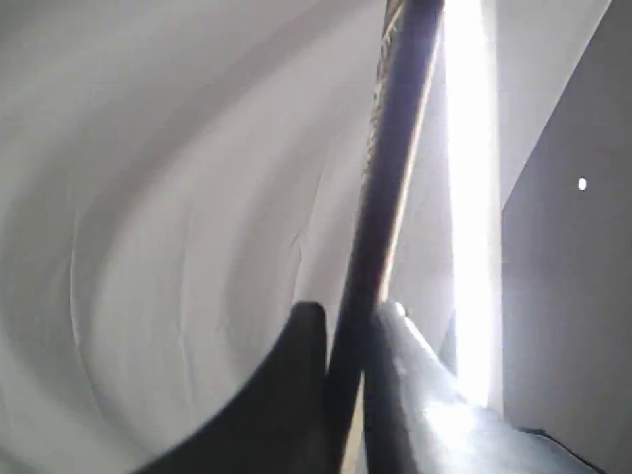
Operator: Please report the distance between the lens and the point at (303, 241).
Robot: 1.465m
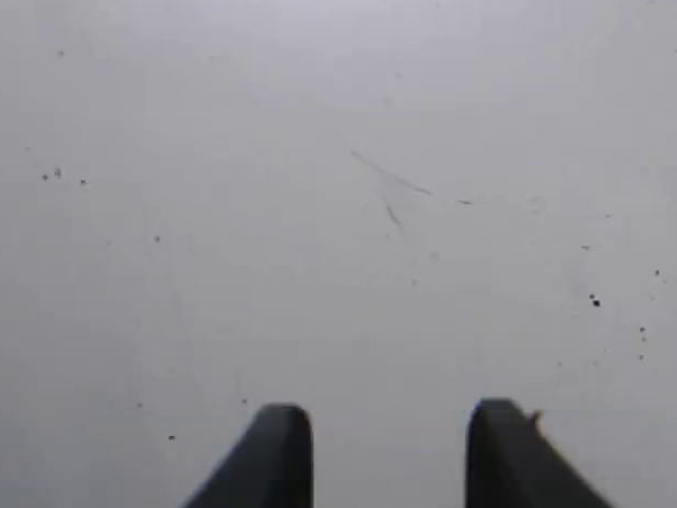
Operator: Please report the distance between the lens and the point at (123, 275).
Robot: 0.234m
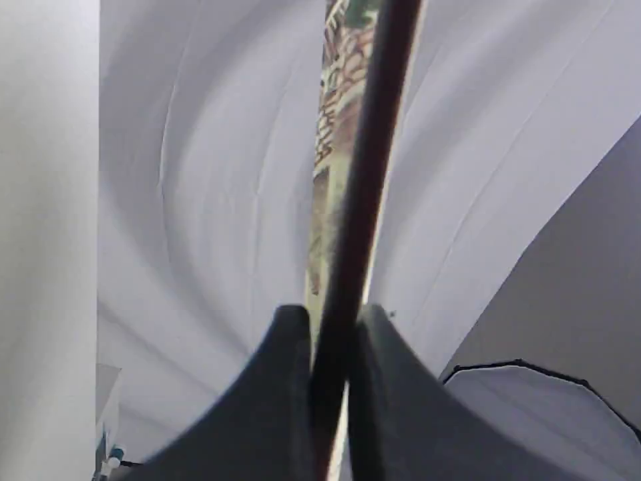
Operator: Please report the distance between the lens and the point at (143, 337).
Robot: 1.831m
